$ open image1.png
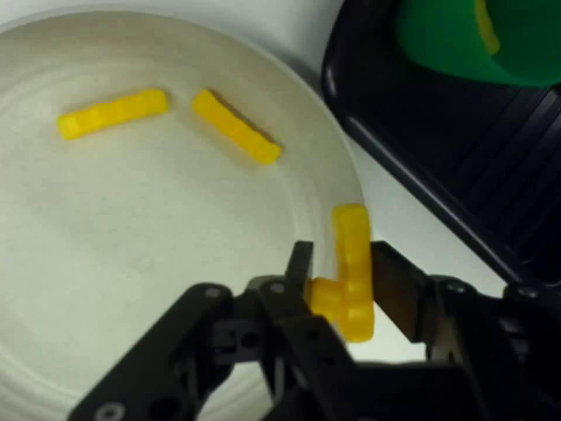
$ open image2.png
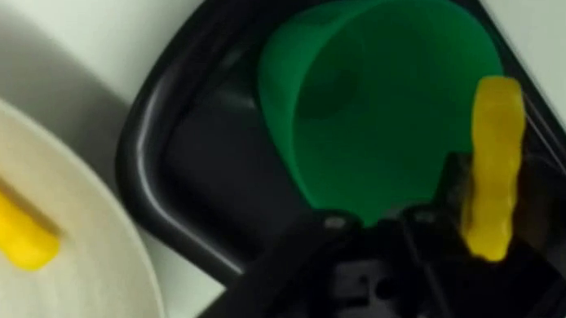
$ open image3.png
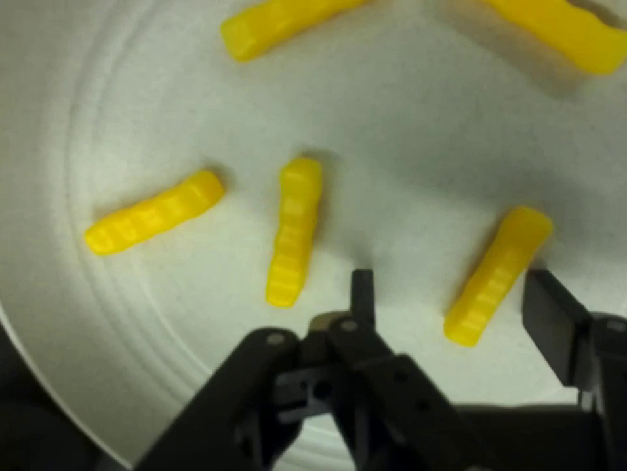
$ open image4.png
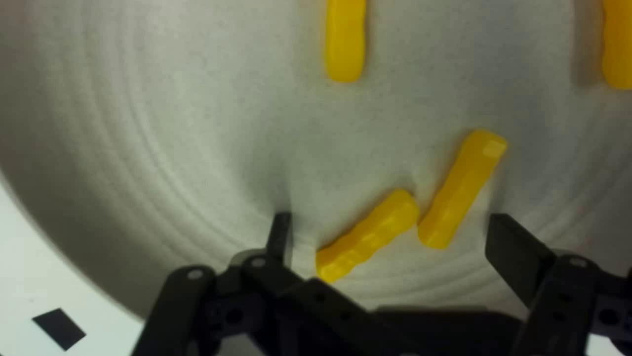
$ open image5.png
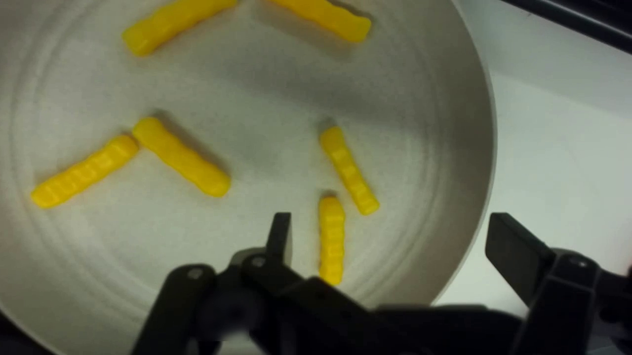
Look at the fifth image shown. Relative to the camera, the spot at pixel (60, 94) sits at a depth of 16.9 cm.
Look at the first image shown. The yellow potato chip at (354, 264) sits 16.2 cm from the camera.
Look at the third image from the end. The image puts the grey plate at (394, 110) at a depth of 14.7 cm.
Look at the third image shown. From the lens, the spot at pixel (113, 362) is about 19.5 cm away.
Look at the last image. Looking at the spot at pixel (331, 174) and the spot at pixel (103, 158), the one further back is the spot at pixel (331, 174).
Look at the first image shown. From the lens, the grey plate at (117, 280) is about 23.3 cm away.
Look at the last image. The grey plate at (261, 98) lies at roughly 18.3 cm from the camera.
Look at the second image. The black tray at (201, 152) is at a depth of 25.0 cm.
